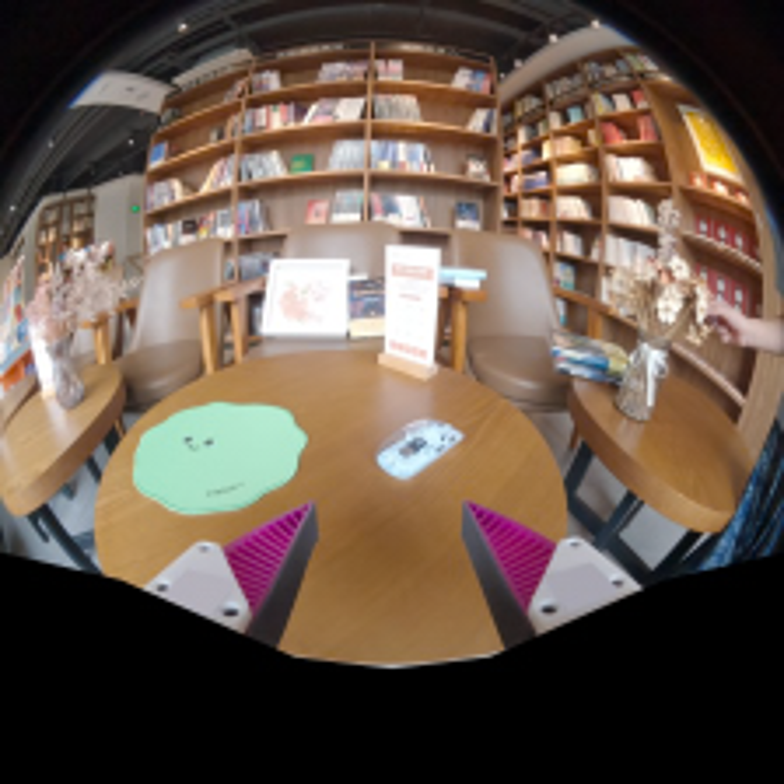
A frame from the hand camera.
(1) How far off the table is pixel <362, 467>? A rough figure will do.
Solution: Approx. 0cm.
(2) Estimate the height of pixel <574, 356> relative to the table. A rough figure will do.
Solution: Approx. 4cm.
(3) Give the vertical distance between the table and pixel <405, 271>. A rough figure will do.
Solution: Approx. 18cm.
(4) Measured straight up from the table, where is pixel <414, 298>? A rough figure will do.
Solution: Approx. 13cm.
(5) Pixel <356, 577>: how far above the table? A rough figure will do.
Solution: Approx. 0cm.
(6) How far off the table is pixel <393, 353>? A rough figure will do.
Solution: Approx. 2cm.
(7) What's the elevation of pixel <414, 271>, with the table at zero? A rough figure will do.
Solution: Approx. 18cm.
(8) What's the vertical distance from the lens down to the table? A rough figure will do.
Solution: Approx. 23cm.
